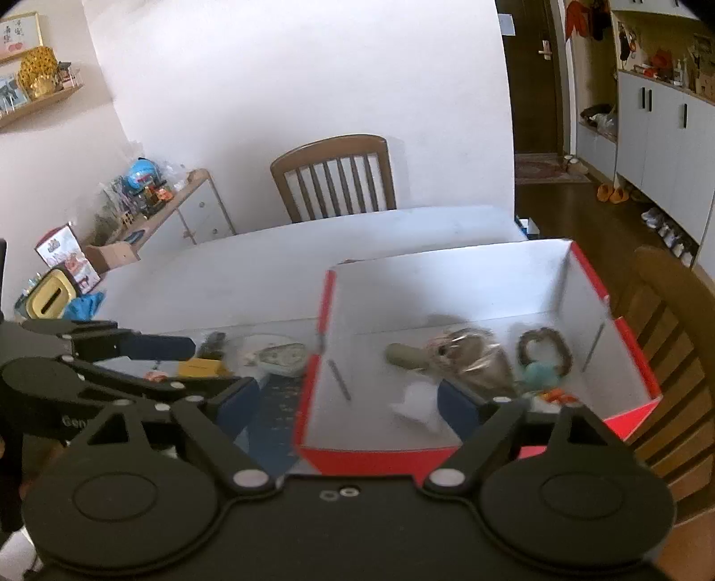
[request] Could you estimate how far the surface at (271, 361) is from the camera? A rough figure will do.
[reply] 41cm from the camera.
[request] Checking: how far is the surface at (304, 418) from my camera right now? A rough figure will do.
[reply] I'd estimate 23cm.
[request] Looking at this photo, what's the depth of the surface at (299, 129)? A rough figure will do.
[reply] The depth is 115cm.
